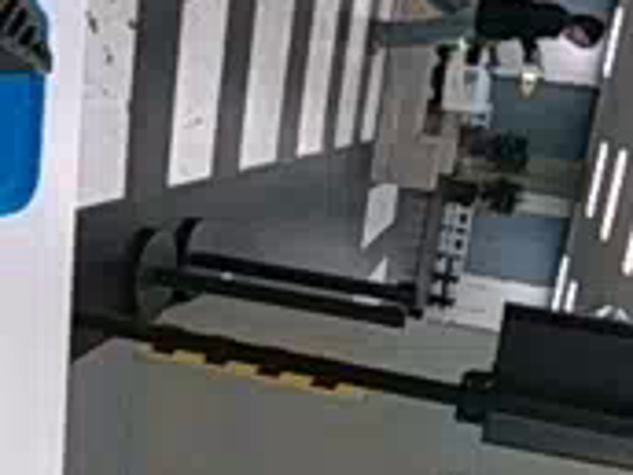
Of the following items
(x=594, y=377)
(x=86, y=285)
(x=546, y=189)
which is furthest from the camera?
(x=546, y=189)

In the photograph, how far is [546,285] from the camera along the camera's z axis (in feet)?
40.240

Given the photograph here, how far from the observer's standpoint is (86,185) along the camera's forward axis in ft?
7.351

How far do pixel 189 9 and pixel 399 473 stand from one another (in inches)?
66.38

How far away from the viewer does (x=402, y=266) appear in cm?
1039.1

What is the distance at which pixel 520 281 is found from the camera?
12355 mm

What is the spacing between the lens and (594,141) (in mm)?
11862

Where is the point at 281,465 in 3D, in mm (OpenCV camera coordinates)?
(-117, 776, 2651)

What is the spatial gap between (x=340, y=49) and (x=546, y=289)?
8279 millimetres

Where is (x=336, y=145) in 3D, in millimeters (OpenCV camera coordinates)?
(139, -603, 5372)

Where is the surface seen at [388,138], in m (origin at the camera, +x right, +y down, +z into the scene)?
(0.641, -0.868, 7.135)

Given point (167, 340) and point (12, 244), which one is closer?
point (12, 244)

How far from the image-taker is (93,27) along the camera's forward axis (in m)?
2.154

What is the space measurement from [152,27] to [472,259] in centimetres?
1052.3

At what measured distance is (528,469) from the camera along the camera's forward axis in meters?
2.471

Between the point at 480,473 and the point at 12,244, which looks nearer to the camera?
the point at 12,244

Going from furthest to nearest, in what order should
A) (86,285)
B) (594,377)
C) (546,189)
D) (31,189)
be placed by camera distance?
(546,189) → (86,285) → (594,377) → (31,189)

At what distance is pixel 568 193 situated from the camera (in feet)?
39.763

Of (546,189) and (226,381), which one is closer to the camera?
(226,381)

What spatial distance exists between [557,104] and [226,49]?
990.6cm

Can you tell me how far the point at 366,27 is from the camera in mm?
5602

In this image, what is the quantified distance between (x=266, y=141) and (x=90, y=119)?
1682 millimetres

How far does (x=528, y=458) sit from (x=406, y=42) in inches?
187.23
